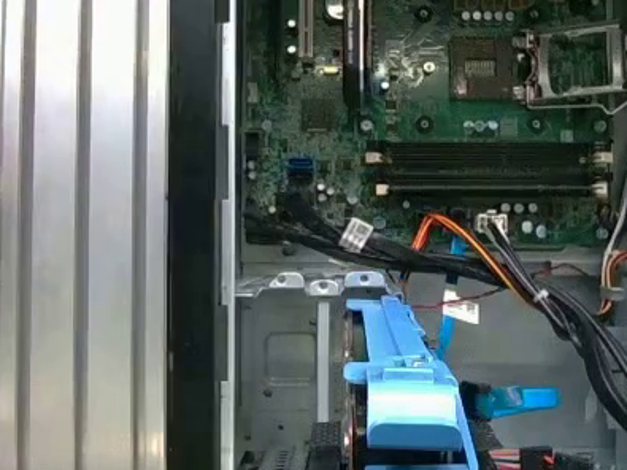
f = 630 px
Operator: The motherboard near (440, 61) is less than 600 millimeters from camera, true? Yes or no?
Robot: Yes
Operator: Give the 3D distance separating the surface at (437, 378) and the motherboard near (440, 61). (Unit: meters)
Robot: 0.317 meters
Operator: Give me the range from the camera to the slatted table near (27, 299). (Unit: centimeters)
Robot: 45.0 centimeters
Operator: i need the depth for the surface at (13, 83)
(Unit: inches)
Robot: 17.7 inches
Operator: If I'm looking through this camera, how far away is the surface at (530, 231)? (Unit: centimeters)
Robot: 40.3 centimeters
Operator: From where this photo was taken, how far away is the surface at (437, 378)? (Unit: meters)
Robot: 0.137 meters
